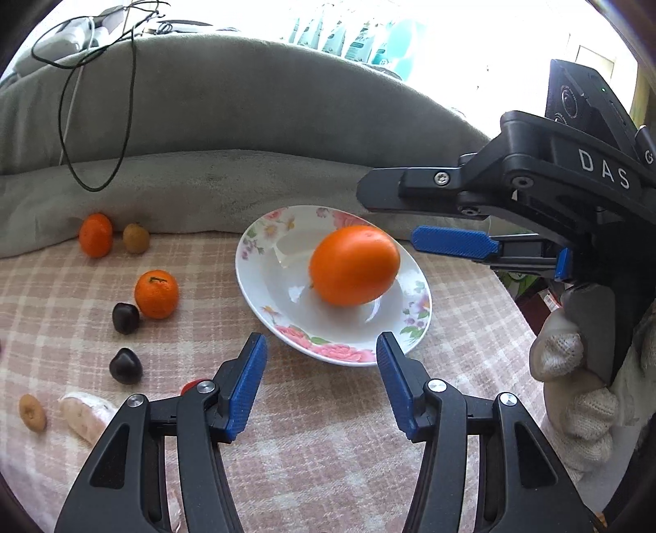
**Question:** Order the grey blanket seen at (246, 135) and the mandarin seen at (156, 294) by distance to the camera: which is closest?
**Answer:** the mandarin

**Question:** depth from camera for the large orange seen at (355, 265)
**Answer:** 16.9 cm

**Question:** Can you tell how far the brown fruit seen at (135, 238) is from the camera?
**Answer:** 18.3 cm

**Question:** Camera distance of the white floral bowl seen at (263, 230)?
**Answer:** 22.5 cm

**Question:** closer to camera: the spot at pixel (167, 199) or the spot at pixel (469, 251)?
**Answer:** the spot at pixel (469, 251)

